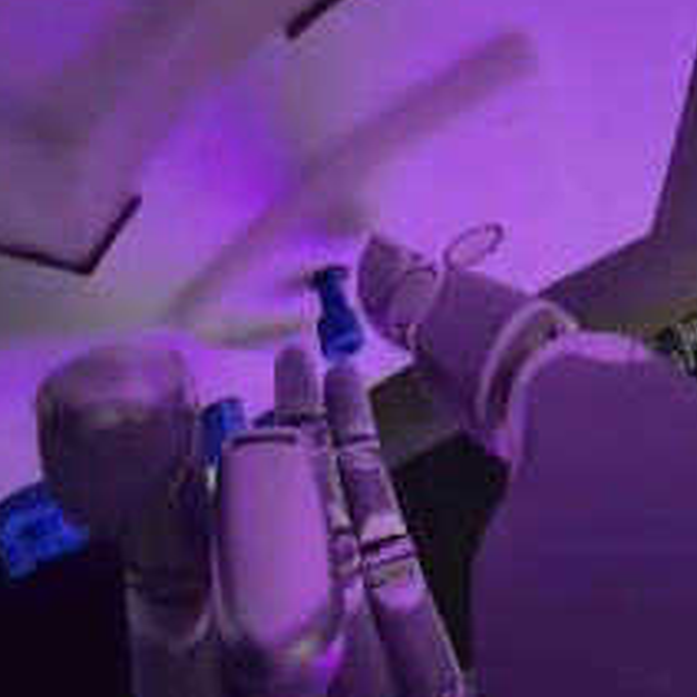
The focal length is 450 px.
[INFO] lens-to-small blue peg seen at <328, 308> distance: 13 centimeters.
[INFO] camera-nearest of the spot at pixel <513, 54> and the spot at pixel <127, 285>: The spot at pixel <513, 54>.
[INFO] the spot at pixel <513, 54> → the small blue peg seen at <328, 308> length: 7 centimeters.
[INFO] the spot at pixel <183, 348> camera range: 15 centimeters.
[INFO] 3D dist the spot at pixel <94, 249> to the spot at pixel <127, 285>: 4 centimeters.
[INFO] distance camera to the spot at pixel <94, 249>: 8 centimeters.
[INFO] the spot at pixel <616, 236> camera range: 20 centimeters.
